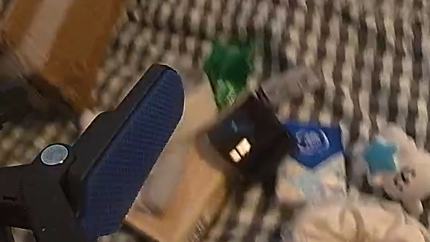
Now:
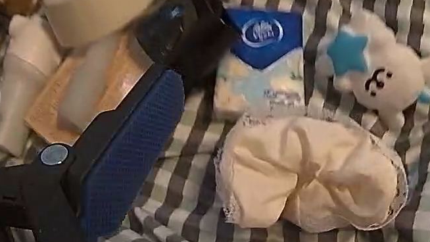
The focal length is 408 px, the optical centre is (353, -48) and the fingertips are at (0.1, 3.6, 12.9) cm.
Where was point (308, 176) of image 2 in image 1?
out of view
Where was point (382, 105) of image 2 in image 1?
[407, 196]
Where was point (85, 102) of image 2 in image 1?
[167, 193]
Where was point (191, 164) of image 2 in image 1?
[254, 241]
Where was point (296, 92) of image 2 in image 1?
[340, 186]
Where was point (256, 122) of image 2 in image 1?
[319, 206]
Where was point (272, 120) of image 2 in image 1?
[330, 205]
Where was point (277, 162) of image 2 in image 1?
[338, 234]
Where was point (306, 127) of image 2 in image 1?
[358, 208]
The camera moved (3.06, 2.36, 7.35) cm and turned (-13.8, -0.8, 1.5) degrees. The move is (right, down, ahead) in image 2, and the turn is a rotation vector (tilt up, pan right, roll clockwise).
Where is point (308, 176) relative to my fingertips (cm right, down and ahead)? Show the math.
Same point in image 1: out of view, so can't triangulate
Depth by eye ≈ 15.6 cm
Right of the camera ≈ -2.0 cm
Down from the camera ≈ 9.7 cm
From the fingertips = (right, down, depth) − fingertips = (-2.0, 9.7, 15.6) − (0.1, 3.6, 12.9) = (-2.1, 6.1, 2.7) cm
Between the fingers? no
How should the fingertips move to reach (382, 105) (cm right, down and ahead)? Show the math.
Same point in image 1: (407, 196)
Lens distortion: too large to triangulate
Depth by eye ≈ 22.2 cm
Right of the camera ≈ 1.7 cm
Down from the camera ≈ 8.8 cm
From the fingertips = (right, down, depth) − fingertips = (1.7, 8.8, 22.2) − (0.1, 3.6, 12.9) = (1.6, 5.2, 9.3) cm
Between the fingers? no
